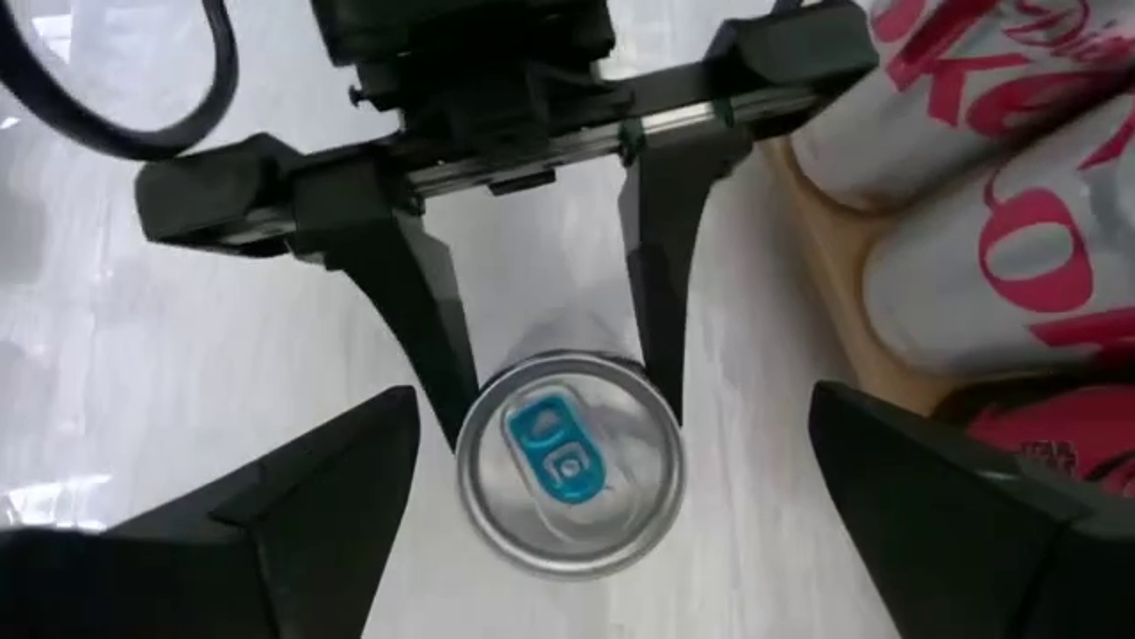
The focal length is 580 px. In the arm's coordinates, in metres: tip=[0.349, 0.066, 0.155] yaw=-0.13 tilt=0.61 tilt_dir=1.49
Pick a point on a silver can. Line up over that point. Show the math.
Silver can: at (570, 442)
Spot straight below the gripper: (615, 430)
Offset right in the image ~ -0.012 m
Offset up in the image ~ -0.003 m
Image right, in the arm's axes = (cos(yaw), sin(yaw)) = (cos(-0.13), sin(-0.13)) = (0.992, -0.130)
Image up, in the arm's axes = (-sin(yaw), cos(yaw)) = (0.130, 0.992)
Move = offset right * image right + offset up * image up = -0.012 * (0.992, -0.130) + (-0.003) * (0.130, 0.992) = (-0.012, -0.001) m
New position = tip + move = (0.349, 0.066) + (-0.012, -0.001) = (0.337, 0.065) m
Distance to move = sqrt((-0.012)**2 + (-0.001)**2) = 0.012 m
Lined up before moving (within 0.02 m)? 0.012 < 0.02, so yes
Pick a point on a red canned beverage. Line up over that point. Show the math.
Red canned beverage: at (995, 64)
Spot straight below the gripper: (615, 430)
Offset right in the image ~ 0.101 m
Offset up in the image ~ 0.093 m
Image right, in the arm's axes = (cos(yaw), sin(yaw)) = (cos(-0.13), sin(-0.13)) = (0.992, -0.130)
Image up, in the arm's axes = (-sin(yaw), cos(yaw)) = (0.130, 0.992)
Move = offset right * image right + offset up * image up = 0.101 * (0.992, -0.130) + 0.093 * (0.130, 0.992) = (0.112, 0.079) m
New position = tip + move = (0.349, 0.066) + (0.112, 0.079) = (0.461, 0.145) m
Distance to move = sqrt(0.112**2 + 0.079**2) = 0.137 m
Lined up before moving (within 0.02 m)? 0.137 >= 0.02, so no
